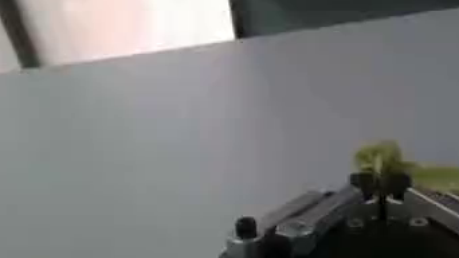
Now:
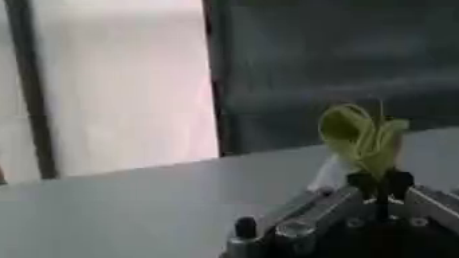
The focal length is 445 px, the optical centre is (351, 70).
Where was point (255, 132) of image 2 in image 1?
[262, 3]
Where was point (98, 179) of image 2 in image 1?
[108, 66]
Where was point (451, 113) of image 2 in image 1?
out of view
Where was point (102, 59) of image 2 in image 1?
out of view
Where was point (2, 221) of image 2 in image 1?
out of view
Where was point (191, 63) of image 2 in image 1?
out of view
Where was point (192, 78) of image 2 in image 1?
out of view
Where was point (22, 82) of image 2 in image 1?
out of view
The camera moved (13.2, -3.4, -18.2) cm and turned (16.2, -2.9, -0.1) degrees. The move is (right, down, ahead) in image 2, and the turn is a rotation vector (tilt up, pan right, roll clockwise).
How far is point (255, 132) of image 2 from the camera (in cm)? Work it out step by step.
In image 1: (262, 3)
Lens distortion: small
Without the rotation = (262, 3) rotated by (-16.2, 2.9, 0.1) degrees = (286, 130)
Parallax in x = 286 − 255 = 31 px
Pixels from centre = 286 − 351 = -65 px
Depth = (focal length × move right − pixels from centre × move ahead) ÷ parallax = (445 × 13.2 − (-65) × (-18.2)) ÷ 31 = (5874 − 1183) ÷ 31 = 4691 ÷ 31 = 151.3 cm
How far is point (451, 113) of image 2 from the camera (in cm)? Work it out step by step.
In image 1: out of view, so can't triangulate
Estimated depth ≈ 168.0 cm
